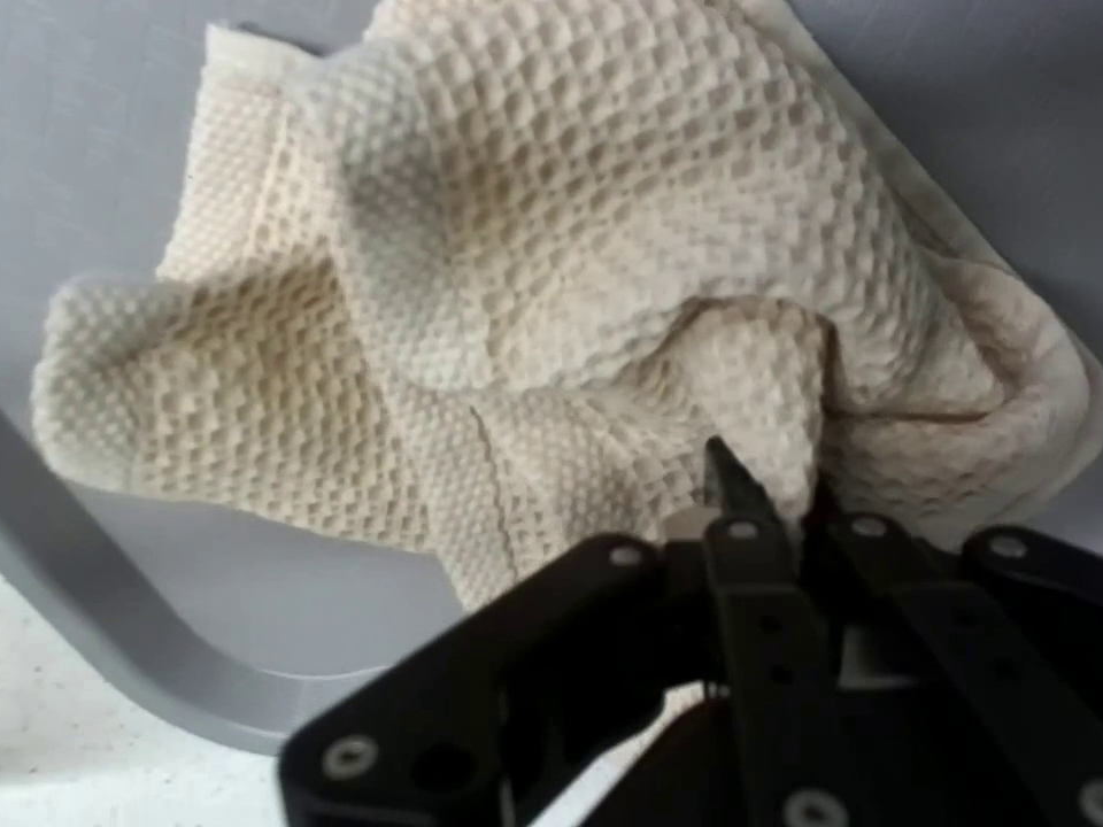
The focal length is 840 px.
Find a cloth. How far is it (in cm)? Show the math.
Pixel: (599, 231)
Endpoints: (51, 304), (1047, 304)
Size in pixels = 1047 − 51 = 996 px
Actual size ≈ 18.1 cm
Depth = focal length × actual size ÷ size in pixels = 840 × 18.1 ÷ 996 = 15.3 cm
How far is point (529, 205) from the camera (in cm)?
14.1
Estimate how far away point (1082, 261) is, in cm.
17.7
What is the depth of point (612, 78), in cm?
13.3
